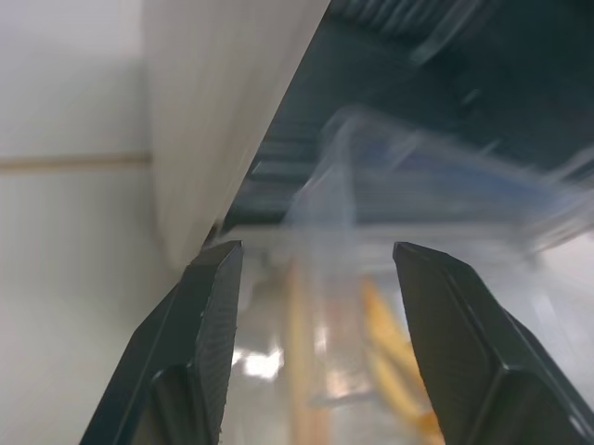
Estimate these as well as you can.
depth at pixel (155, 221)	18.8 centimeters
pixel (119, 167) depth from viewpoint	19.8 centimeters
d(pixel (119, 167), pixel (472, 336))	19.3 centimeters
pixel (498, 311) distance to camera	6.5 centimeters
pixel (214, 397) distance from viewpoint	6.8 centimeters
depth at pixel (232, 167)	10.7 centimeters
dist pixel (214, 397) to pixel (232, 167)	6.3 centimeters
